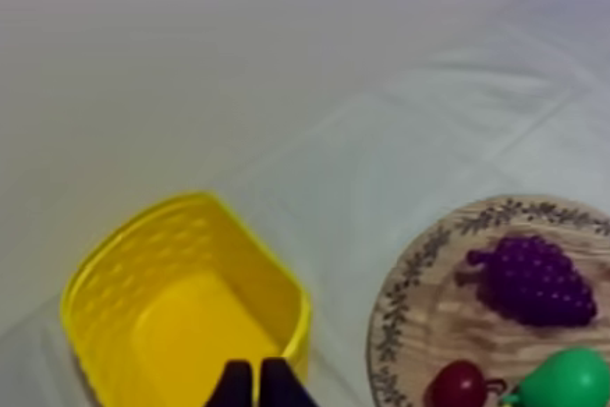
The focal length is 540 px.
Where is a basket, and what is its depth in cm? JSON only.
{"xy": [177, 322], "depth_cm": 58.1}
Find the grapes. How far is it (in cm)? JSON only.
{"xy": [536, 279], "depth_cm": 43.1}
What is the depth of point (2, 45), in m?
0.449
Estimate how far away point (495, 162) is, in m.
0.567
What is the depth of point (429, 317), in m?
0.496
